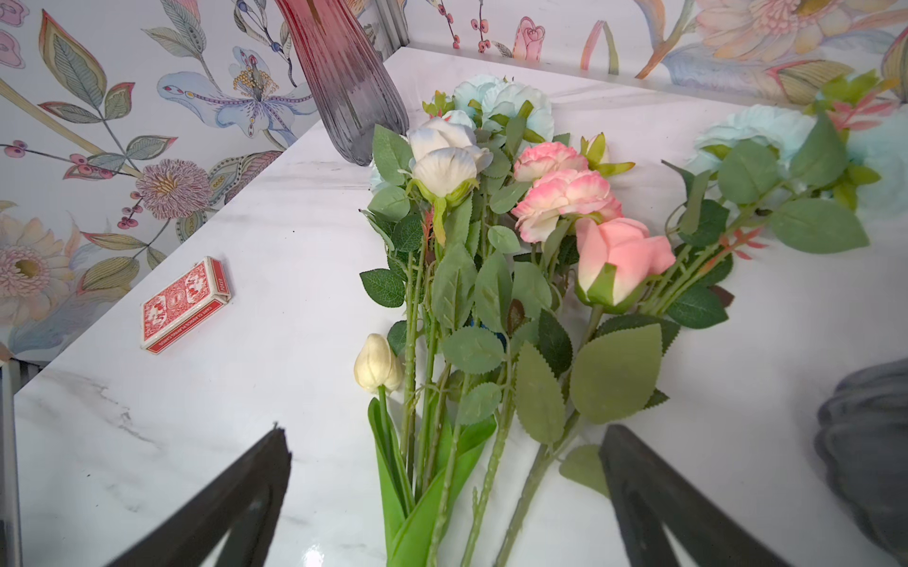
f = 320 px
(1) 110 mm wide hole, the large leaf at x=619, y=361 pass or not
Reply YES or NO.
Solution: YES
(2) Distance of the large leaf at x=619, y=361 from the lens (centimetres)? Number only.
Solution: 19.8
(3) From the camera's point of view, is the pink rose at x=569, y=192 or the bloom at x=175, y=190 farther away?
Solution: bloom
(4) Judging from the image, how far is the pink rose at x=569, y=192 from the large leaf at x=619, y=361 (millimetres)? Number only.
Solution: 109
